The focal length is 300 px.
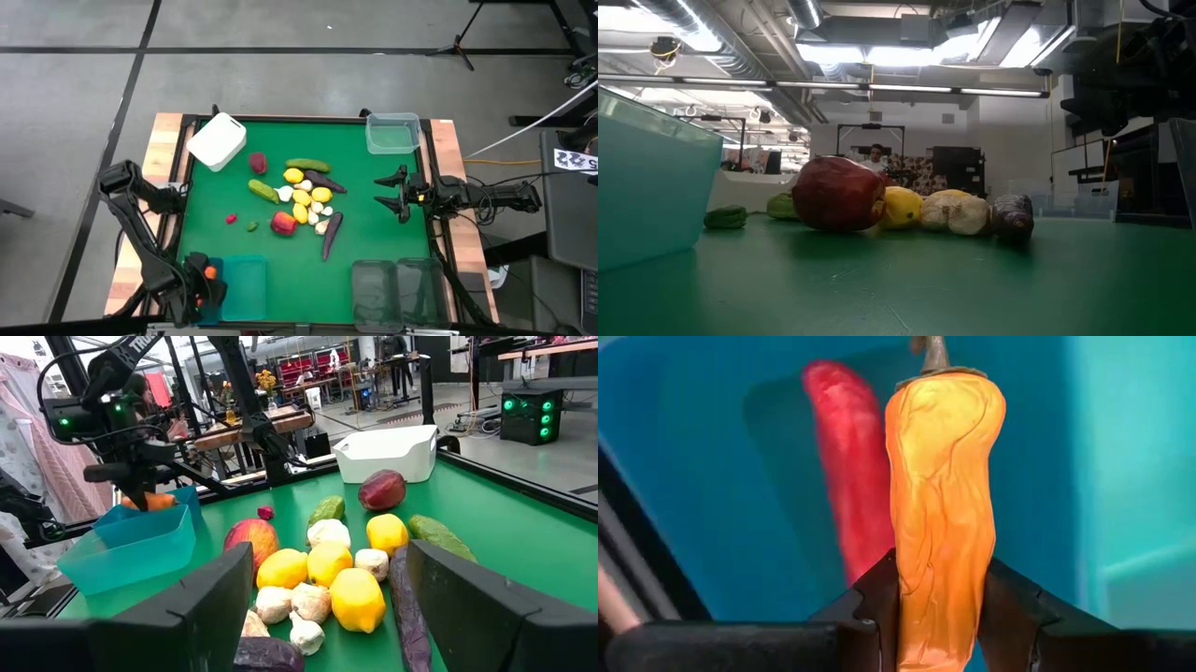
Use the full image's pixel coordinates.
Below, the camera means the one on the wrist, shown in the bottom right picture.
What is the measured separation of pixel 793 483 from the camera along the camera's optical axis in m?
0.167

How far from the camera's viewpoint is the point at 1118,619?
0.188 metres

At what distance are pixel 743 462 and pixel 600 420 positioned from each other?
0.068 metres

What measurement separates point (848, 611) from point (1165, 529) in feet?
0.747

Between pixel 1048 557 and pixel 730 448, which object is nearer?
pixel 730 448

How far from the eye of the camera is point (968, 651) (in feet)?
0.269

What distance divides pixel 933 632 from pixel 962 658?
0.011 m

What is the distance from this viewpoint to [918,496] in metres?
0.082

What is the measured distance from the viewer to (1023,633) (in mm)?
60

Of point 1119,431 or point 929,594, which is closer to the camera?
point 929,594

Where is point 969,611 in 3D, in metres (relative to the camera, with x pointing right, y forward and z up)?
(0.019, 0.080, -0.028)

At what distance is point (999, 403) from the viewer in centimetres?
8.2

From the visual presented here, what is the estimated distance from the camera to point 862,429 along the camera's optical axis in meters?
0.133

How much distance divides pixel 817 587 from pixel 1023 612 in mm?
155

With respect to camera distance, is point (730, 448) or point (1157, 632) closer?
point (1157, 632)

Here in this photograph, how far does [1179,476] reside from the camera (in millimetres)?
184

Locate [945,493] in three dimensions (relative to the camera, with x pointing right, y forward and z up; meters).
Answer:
(0.012, 0.082, 0.004)
